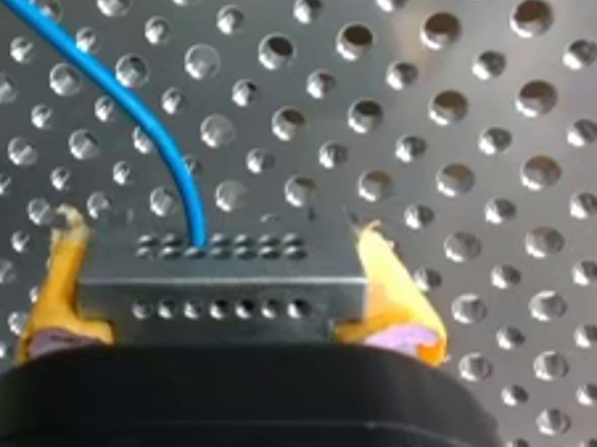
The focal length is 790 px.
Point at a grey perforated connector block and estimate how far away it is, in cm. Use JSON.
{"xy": [254, 289], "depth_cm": 11.1}
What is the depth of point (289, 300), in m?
0.11
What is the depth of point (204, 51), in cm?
20.8
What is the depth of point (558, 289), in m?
0.21
